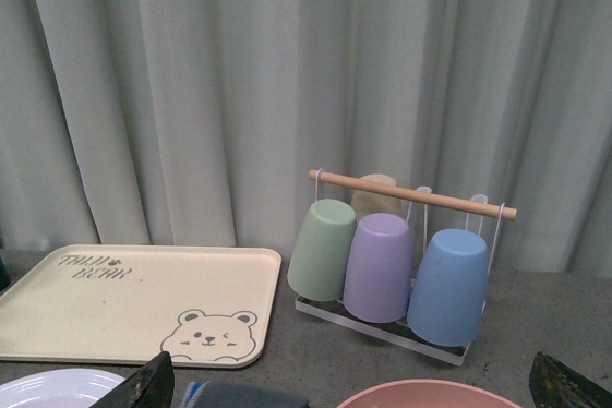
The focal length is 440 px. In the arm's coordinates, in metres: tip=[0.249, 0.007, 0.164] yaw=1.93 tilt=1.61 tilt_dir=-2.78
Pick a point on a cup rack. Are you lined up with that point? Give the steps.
Cup rack: at (410, 193)
Going straight down, the gripper lands: below the picture
Error right in the picture ≈ 0.111 m
Error up in the picture ≈ 0.419 m
Picture right, in the arm's axes = (cos(yaw), sin(yaw)) = (cos(1.93), sin(1.93)) = (-0.352, 0.936)
Picture up, in the arm's axes = (-sin(yaw), cos(yaw)) = (-0.936, -0.352)
Move = error right × picture right + error up × picture up = 0.111 × (-0.352, 0.936) + 0.419 × (-0.936, -0.352) = (-0.431, -0.044) m
New position = tip + move = (0.249, 0.007) + (-0.431, -0.044) = (-0.182, -0.037) m
Length of the move = √((-0.431)² + (-0.044)²) = 0.433 m
Lined up (within 0.02 m)? 0.433 ≥ 0.02, so no
